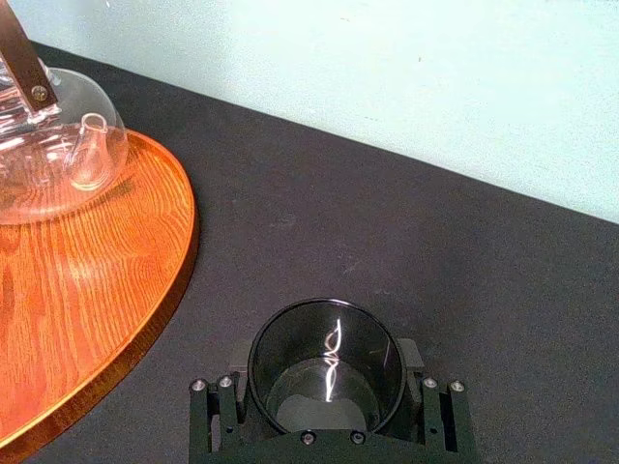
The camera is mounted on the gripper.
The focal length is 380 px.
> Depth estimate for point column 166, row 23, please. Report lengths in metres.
roughly 0.425 metres
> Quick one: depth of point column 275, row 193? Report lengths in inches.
roughly 12.8 inches
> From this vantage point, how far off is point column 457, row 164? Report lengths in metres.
roughly 0.350 metres
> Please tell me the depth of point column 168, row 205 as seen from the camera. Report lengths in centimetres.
roughly 30.7 centimetres
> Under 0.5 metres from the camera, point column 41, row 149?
yep
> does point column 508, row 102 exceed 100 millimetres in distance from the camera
yep
